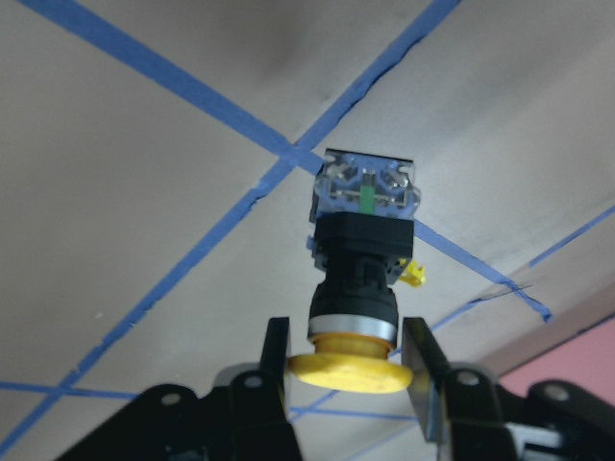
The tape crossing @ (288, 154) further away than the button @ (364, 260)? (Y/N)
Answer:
Y
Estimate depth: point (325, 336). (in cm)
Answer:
14.0 centimeters
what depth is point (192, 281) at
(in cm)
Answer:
26.0 centimeters
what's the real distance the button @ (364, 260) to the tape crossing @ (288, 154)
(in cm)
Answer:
8.1 centimeters
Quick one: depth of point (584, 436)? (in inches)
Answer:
3.5 inches
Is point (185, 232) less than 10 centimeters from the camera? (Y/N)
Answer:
N
